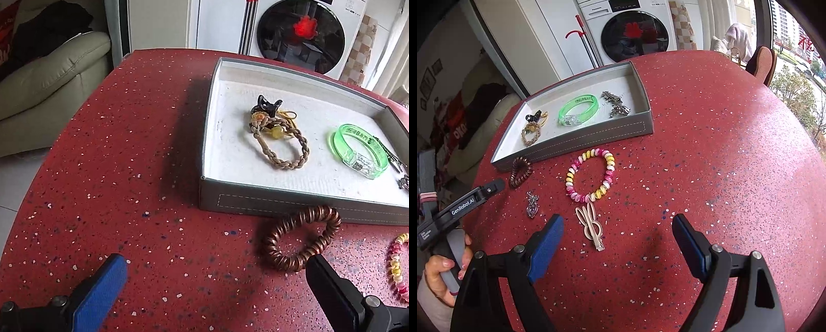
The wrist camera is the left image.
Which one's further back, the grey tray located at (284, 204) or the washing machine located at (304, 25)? The washing machine is farther.
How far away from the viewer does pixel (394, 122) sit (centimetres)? 24.0 centimetres or so.
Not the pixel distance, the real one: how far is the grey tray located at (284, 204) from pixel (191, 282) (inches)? approx 3.1 inches
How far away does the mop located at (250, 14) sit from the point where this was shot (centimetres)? Somewhere near 74.8 centimetres.
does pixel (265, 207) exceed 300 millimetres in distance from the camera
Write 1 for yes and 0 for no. 0
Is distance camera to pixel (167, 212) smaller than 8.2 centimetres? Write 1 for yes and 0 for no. 0
